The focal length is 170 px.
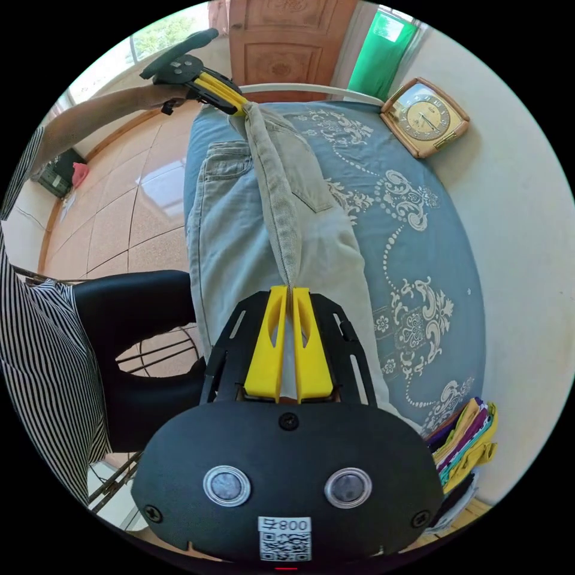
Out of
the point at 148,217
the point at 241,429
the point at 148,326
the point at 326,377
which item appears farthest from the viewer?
the point at 148,217

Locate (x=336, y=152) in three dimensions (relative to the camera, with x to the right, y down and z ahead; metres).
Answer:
(0.151, -0.443, 0.406)

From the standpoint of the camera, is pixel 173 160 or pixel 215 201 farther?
pixel 173 160

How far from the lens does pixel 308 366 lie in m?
0.069

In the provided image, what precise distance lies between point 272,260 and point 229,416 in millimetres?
291

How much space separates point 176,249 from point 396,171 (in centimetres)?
111.7

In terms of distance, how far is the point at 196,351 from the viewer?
0.814m

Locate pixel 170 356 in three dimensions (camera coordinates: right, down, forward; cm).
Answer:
(-67.2, 35.8, 77.4)

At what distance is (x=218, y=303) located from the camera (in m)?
0.308

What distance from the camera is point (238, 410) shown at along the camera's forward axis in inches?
1.83

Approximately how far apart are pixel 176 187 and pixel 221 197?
0.941 meters

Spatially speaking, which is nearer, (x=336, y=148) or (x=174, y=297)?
(x=174, y=297)

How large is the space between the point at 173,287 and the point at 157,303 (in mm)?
50

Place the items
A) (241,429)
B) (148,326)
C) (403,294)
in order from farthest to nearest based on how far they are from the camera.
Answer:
(403,294) → (148,326) → (241,429)

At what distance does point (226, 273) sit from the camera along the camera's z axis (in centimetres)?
31.4

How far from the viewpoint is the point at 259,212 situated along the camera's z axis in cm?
33.4

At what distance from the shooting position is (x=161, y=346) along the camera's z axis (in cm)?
78.6

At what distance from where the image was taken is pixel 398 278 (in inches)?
14.73

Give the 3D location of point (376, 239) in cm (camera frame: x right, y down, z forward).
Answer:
(22.5, -13.7, 38.0)

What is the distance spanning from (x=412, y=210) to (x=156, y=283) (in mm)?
729

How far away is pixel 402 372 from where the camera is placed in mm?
351

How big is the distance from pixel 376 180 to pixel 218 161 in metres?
0.459

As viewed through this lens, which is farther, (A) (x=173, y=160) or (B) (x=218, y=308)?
(A) (x=173, y=160)
